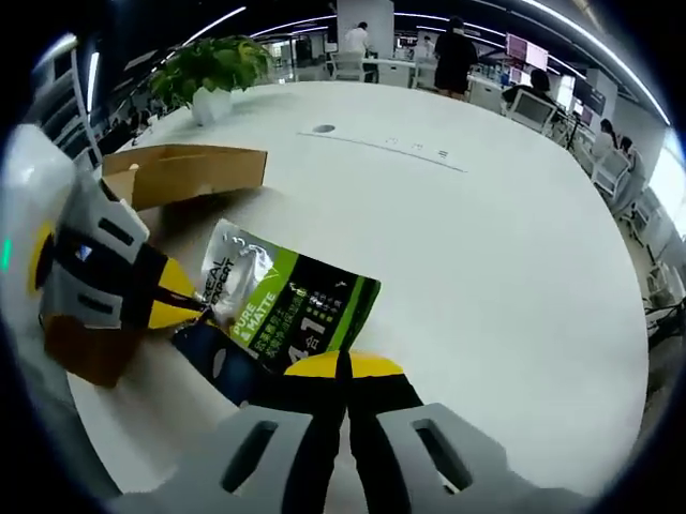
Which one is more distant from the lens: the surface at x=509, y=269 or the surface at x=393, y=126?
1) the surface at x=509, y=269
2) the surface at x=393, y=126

2)

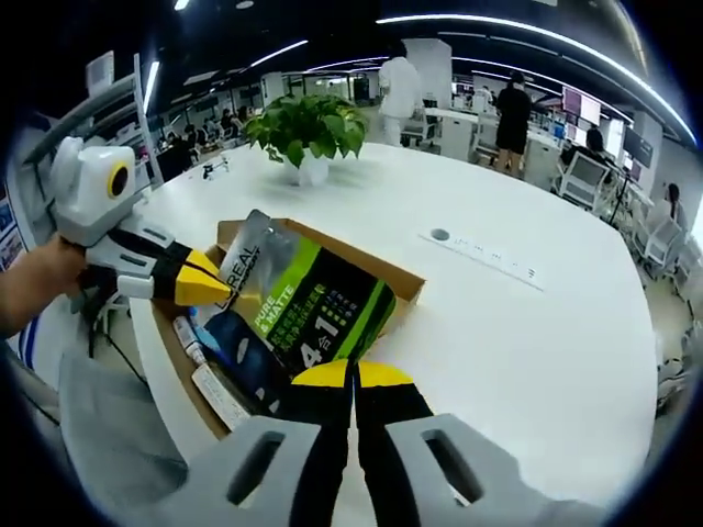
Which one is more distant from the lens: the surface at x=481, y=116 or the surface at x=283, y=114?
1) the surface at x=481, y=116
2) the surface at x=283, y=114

1)

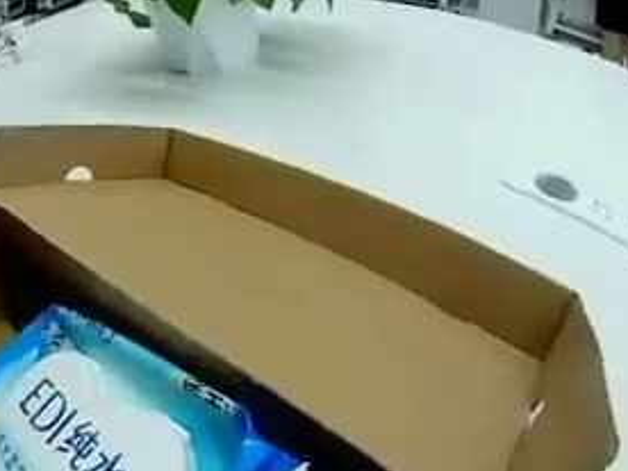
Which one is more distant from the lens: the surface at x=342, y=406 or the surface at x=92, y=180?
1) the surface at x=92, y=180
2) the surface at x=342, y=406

1)

